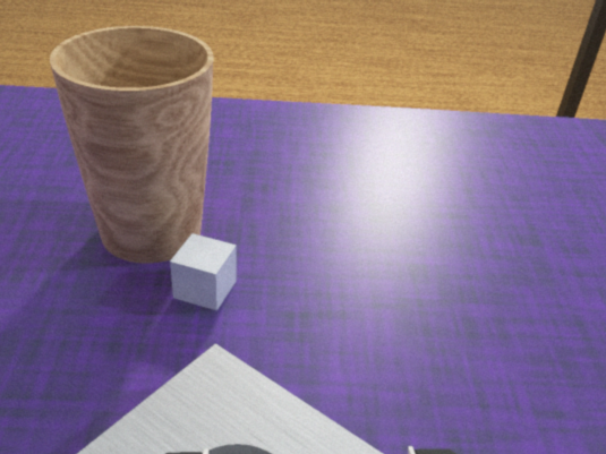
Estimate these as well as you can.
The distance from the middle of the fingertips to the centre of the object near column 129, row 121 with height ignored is 24.8 centimeters.
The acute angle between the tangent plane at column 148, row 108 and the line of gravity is 3 degrees.
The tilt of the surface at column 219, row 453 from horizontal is 89 degrees.
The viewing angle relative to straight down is 54 degrees.
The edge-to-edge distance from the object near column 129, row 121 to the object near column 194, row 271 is 1.2 centimeters.
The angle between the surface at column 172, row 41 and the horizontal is 87 degrees.
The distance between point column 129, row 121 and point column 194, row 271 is 7.9 centimeters.
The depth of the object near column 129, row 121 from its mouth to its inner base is 10.5 centimeters.
